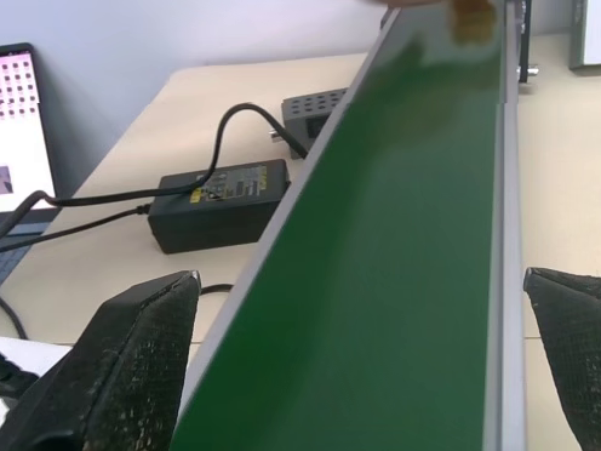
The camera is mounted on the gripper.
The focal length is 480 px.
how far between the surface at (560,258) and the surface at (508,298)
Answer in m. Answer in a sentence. The actual distance between the surface at (560,258) and the surface at (508,298) is close to 0.129 m.
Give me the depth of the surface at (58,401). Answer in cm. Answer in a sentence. The estimated depth of the surface at (58,401) from the camera is 6.1 cm.
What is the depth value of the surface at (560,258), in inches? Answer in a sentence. Along the camera's viewing axis, the surface at (560,258) is 10.0 in out.
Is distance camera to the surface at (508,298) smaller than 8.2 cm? No.
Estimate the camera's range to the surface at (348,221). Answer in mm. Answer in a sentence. The surface at (348,221) lies at roughly 203 mm from the camera.
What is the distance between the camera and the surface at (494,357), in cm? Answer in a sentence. The range from the camera to the surface at (494,357) is 13.4 cm.
